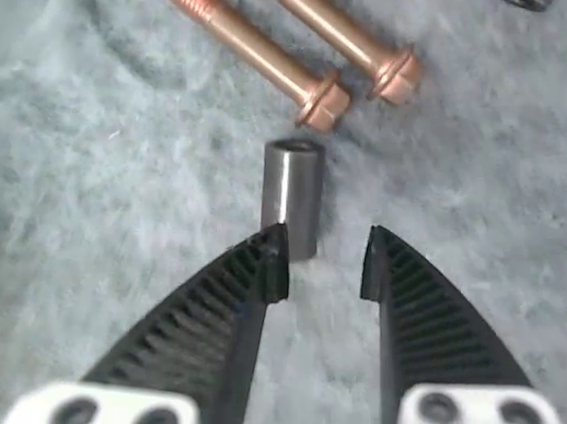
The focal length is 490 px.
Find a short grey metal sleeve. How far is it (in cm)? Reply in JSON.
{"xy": [294, 162], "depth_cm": 14.4}
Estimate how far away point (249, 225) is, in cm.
16.4
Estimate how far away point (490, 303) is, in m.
0.162
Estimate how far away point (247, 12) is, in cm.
15.1
